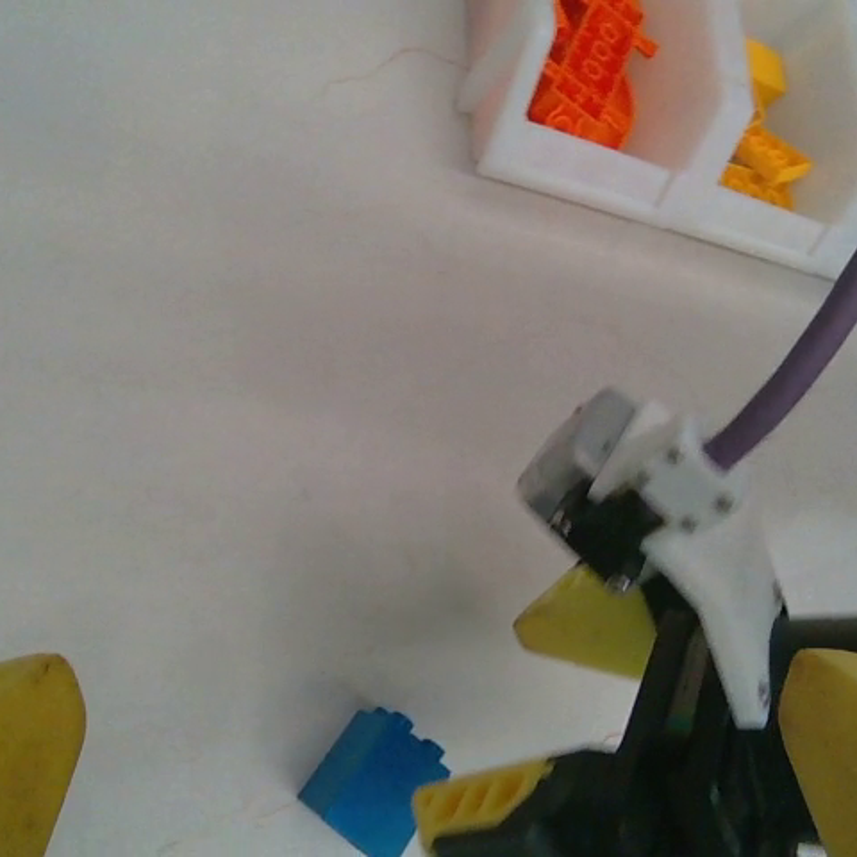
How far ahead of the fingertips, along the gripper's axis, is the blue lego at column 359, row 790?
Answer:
Roughly 9.0 cm.
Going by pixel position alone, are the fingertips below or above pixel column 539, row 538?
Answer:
The fingertips appear below pixel column 539, row 538 in the photo.
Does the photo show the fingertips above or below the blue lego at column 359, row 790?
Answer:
The fingertips appear above the blue lego at column 359, row 790 in the photo.
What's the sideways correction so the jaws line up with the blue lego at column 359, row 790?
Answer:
Around 2.2 cm left.
